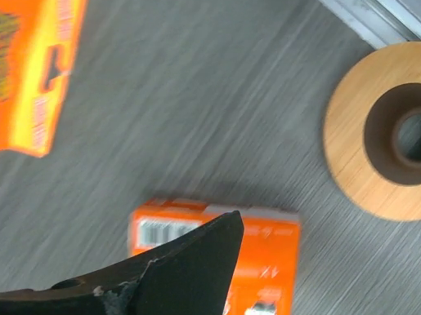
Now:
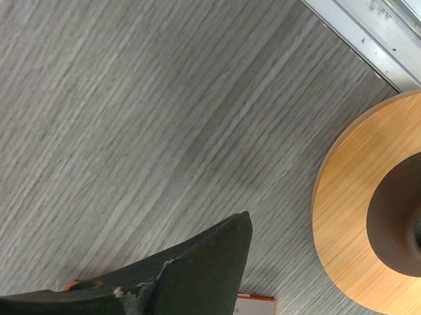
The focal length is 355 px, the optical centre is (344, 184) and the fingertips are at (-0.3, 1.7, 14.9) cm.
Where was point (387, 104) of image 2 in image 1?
[370, 53]
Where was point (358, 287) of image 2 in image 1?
[362, 193]
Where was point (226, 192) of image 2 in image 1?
[261, 125]
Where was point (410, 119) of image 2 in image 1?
[387, 63]
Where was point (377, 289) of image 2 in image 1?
[376, 195]
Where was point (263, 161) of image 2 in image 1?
[287, 101]
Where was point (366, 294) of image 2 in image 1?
[368, 199]
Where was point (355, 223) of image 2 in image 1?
[356, 139]
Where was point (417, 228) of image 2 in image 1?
[399, 139]
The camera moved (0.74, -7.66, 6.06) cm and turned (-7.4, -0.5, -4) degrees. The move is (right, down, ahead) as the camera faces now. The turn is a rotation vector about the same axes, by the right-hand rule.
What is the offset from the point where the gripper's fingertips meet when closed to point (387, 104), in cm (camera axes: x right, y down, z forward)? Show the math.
Same point in image 1: (370, 53)
Lens distortion: small
Without the rotation = (370, 53) rotated by (7.4, 0.5, 4) degrees = (386, 0)
Shift in y = 0 - 104 = -104 px
Pixels from centre = 0 - 184 = -184 px
Depth = (focal length × move down - pixels from centre × move ahead) / shift = (355 × (-7.66) - (-184) × 6.06) / (-104) = (-2719.3 - (-1115.04)) / (-104) = -1604.26 / (-104) = 15.4 cm
Right of the camera = (x - centre x) × depth / focal length = (387 - 344) × 15.4 / 355 = 1.9 cm
Down from the camera = (y - centre y) × depth / focal length = (104 - 184) × 15.4 / 355 = -3.5 cm
From the fingertips = (right, down, depth) - fingertips = (1.9, -3.5, 15.4) - (-0.3, 1.7, 14.9) = (2.2, -5.2, 0.5) cm
Would closing now pinch that exact spot? no
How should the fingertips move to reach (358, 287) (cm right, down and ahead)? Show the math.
Same point in image 1: (362, 193)
Lens distortion: small
Without the rotation = (362, 193) rotated by (7.4, 0.5, 4) degrees = (366, 148)
Shift in y = 148 - 287 = -139 px
Pixels from centre = 148 - 184 = -36 px
Depth = (focal length × move down - pixels from centre × move ahead) / shift = (355 × (-7.66) - (-36) × 6.06) / (-139) = (-2719.3 - (-218.16)) / (-139) = -2501.14 / (-139) = 18.0 cm
Right of the camera = (x - centre x) × depth / focal length = (358 - 344) × 18.0 / 355 = 0.7 cm
Down from the camera = (y - centre y) × depth / focal length = (287 - 184) × 18.0 / 355 = 5.2 cm
From the fingertips = (right, down, depth) - fingertips = (0.7, 5.2, 18.0) - (-0.3, 1.7, 14.9) = (1.0, 3.5, 3.1) cm
Would closing now pinch that exact spot? no
